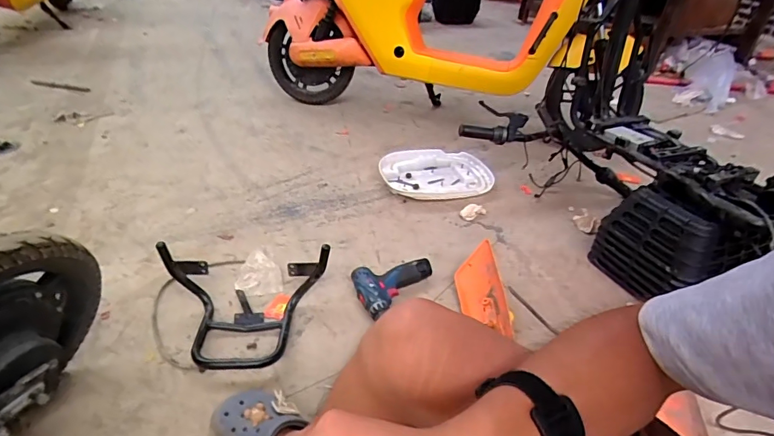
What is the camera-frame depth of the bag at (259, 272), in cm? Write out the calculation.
Edge pixels: (234, 283), (283, 283)
Physical span across the view ~ 11.8 cm
Apparent span = 283 - 234 = 49 px
Focal length ~ 440 px
Depth = focal length * physical span / apparent span = 440 * 11.8 / 49 = 106.0 cm
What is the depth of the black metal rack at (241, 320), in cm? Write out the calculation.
Edge pixels: (156, 250), (330, 250)
Physical span across the view ~ 33.9 cm
Apparent span = 330 - 156 = 174 px
Depth = focal length * physical span / apparent span = 440 * 33.9 / 174 = 85.7 cm
